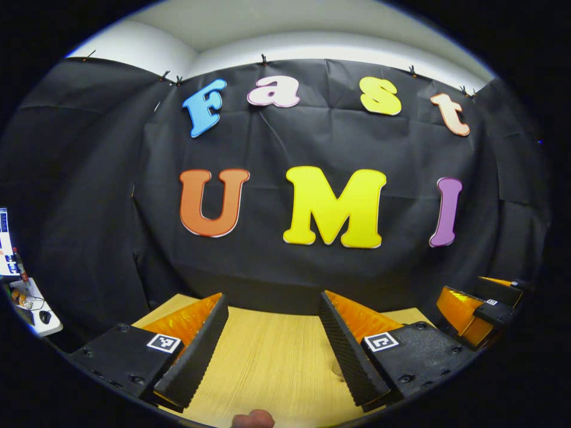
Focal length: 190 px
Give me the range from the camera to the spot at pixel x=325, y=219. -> 55.0 cm, roughly.
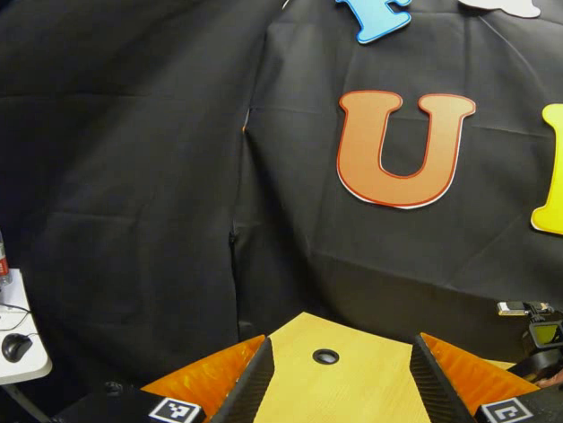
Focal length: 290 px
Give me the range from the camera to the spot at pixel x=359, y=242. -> 63.3 cm, roughly.
